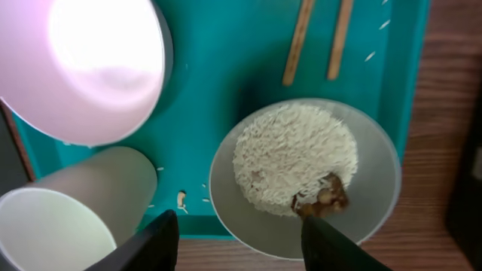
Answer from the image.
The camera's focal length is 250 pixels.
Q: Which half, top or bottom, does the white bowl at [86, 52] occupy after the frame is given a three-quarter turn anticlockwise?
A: Top.
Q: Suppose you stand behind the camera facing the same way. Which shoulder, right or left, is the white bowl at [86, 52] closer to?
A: Left.
